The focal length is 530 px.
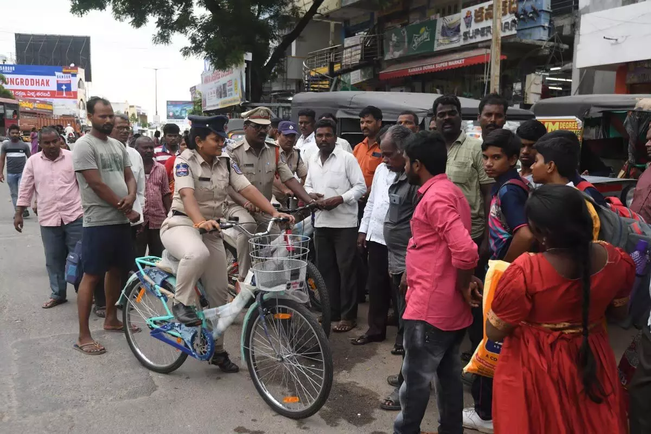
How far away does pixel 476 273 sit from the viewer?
407 centimetres

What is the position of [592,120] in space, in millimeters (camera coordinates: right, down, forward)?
(4949, -1784, 9867)

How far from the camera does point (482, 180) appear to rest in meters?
4.09

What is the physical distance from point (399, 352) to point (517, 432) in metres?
2.31

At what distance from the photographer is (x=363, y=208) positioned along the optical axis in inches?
231

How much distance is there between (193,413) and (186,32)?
722 inches

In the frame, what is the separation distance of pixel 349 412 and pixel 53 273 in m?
3.96

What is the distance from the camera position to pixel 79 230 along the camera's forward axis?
19.3 feet

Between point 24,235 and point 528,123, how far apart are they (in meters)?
9.01

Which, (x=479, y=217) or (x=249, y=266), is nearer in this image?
(x=479, y=217)

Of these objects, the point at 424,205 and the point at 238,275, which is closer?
the point at 424,205

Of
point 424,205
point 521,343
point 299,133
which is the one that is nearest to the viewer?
point 521,343

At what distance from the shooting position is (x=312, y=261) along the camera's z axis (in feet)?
19.8

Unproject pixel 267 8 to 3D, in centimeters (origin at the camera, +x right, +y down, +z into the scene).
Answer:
(-214, -774, 1977)

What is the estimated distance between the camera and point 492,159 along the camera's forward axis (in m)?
3.19

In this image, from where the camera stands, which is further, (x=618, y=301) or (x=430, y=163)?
(x=430, y=163)

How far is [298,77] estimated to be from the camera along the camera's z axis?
2694 cm

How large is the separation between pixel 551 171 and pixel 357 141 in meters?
6.79

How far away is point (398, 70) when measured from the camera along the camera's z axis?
18.7 meters

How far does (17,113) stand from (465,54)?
34.4 metres

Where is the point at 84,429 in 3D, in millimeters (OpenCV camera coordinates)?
(-1501, 1326, 3316)

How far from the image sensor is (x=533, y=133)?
3604 mm

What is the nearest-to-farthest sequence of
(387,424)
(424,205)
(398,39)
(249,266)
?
(424,205) < (387,424) < (249,266) < (398,39)
